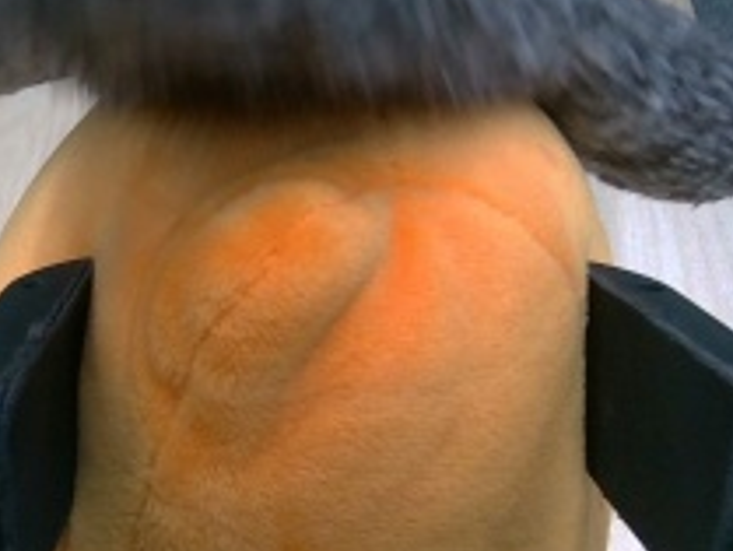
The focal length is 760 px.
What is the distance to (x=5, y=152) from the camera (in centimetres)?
25.7

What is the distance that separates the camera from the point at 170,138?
85 mm

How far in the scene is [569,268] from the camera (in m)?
0.090

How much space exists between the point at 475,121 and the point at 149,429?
0.049 m

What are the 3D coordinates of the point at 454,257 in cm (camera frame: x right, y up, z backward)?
(0.9, 0.2, -8.0)

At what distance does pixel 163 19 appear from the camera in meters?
0.070

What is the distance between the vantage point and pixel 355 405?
7.5 centimetres

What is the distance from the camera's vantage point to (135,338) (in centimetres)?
7.9

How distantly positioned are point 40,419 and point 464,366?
0.139 feet

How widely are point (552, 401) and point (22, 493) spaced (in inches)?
2.16

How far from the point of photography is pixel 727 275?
21.1 cm

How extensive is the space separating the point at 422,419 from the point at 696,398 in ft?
0.086

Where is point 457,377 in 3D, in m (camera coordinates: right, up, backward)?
(0.009, -0.010, -0.078)

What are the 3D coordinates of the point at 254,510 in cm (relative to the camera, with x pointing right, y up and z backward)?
(-1.1, -2.3, -7.5)

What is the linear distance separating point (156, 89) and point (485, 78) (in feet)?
0.119

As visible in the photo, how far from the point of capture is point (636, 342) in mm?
87

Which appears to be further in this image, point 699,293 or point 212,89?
point 699,293

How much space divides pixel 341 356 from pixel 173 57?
34 mm

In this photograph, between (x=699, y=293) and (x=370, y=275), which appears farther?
(x=699, y=293)

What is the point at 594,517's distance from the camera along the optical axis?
3.99 inches

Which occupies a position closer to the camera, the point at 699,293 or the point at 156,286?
the point at 156,286
